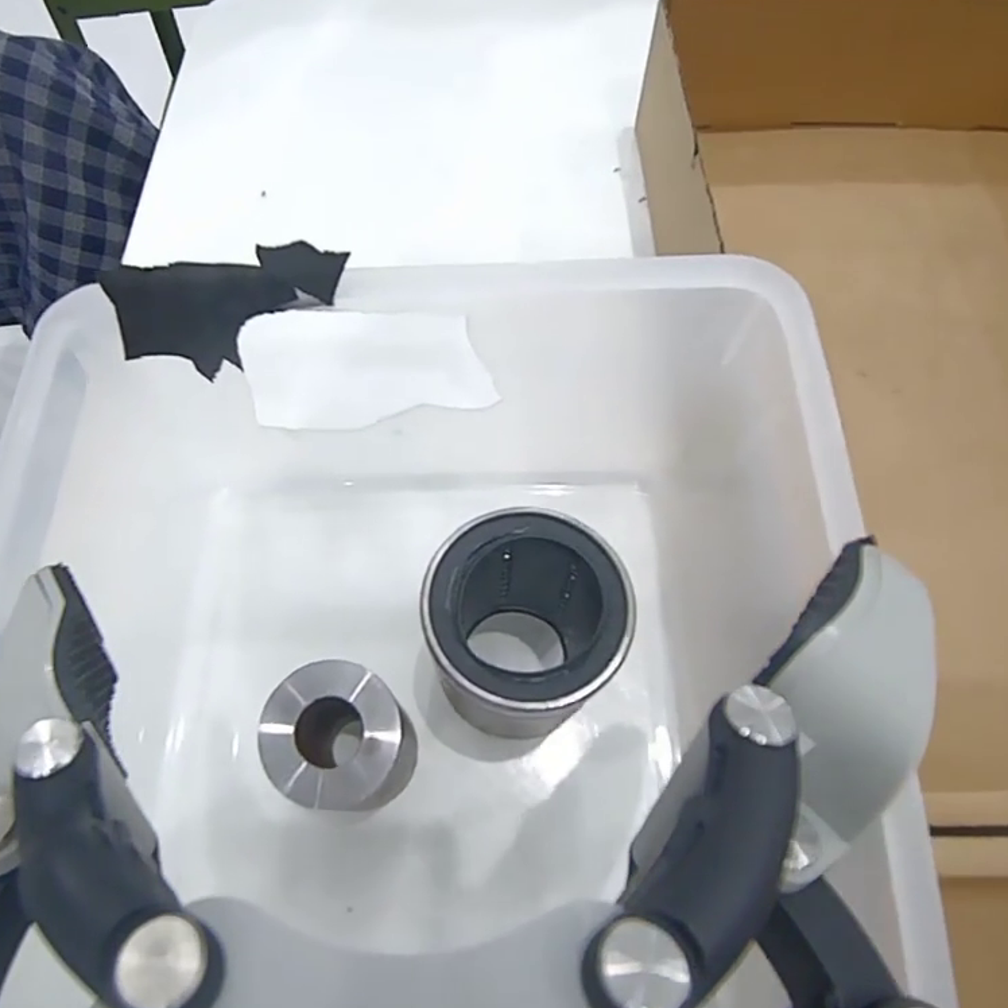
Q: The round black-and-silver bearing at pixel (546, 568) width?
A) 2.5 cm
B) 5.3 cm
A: B
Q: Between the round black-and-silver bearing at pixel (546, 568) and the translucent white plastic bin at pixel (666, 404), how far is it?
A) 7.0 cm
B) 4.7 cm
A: A
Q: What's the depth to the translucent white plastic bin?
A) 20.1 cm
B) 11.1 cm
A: A
